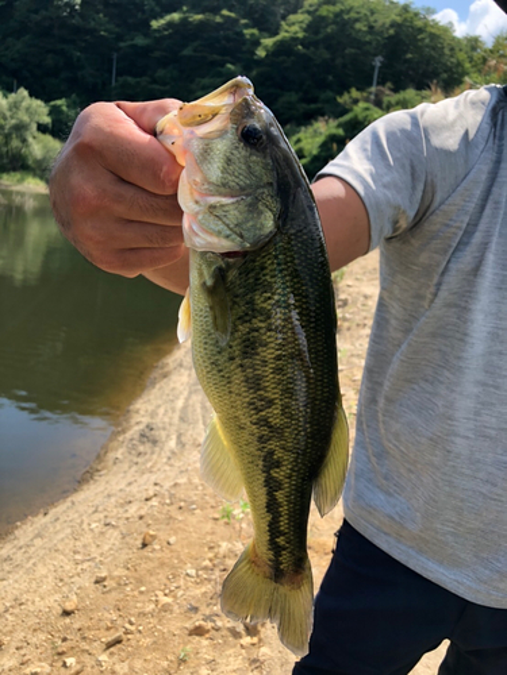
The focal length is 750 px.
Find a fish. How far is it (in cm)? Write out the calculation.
Pixel: (261, 343)
Edge pixels: (233, 80), (294, 651)
Apparent size = √((294 − 233)² + (651 − 80)²) = 574 px
True size ≈ 33.0 cm
Distance = focal length × true size / apparent size = 750 × 33.0 / 574 = 43.1 cm
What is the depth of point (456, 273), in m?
0.506
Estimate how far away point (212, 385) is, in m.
0.440
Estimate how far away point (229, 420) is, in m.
0.446
